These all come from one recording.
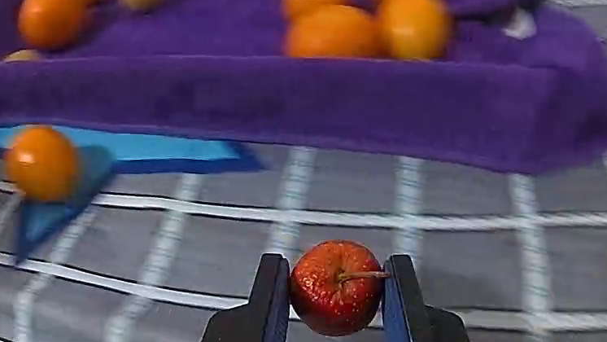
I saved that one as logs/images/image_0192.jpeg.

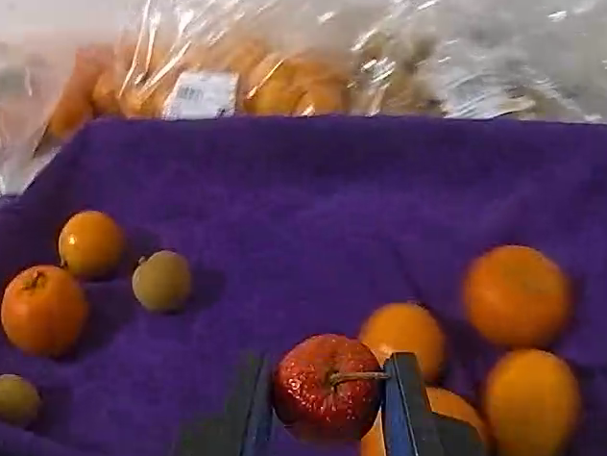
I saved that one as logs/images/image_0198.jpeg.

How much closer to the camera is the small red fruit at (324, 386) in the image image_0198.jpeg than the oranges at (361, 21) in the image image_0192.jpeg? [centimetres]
10.8
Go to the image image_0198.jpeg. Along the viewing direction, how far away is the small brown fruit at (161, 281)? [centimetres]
25.5
